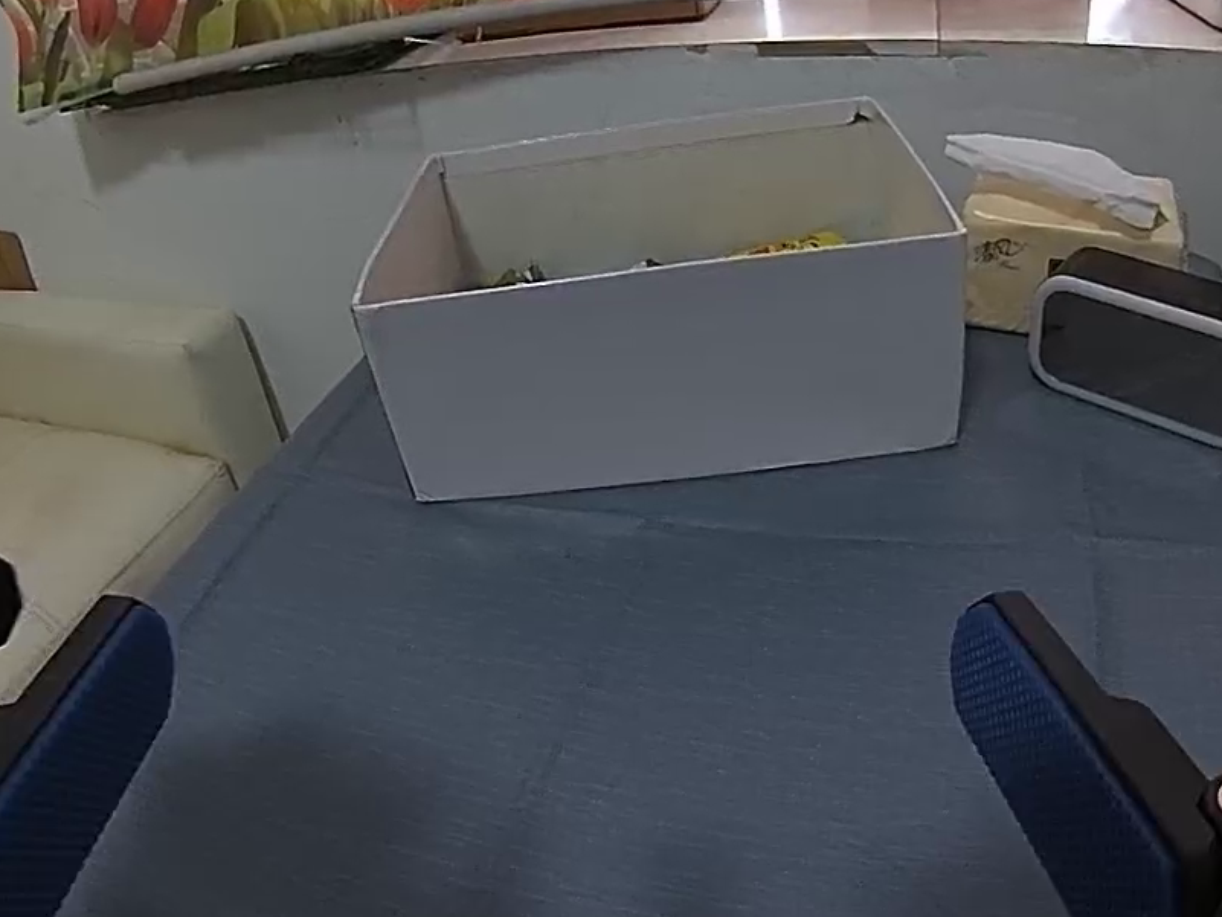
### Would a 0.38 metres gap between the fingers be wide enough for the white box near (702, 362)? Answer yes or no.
yes

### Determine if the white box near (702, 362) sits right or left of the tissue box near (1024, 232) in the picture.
left

